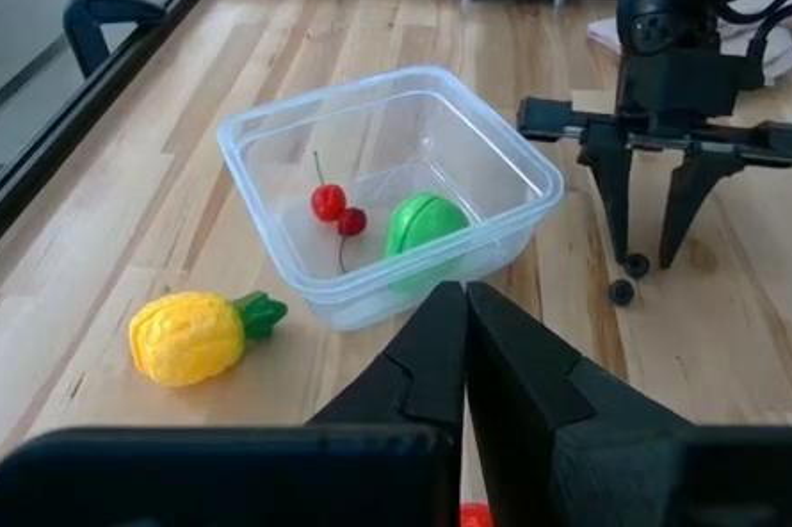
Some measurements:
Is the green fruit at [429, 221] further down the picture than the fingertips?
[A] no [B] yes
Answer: A
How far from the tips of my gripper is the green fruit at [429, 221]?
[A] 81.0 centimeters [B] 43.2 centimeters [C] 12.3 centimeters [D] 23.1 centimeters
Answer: D
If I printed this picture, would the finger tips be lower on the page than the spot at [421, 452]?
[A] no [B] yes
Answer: A
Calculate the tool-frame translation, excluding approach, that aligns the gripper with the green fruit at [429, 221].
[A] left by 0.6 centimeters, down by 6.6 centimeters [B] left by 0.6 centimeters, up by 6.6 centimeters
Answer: A
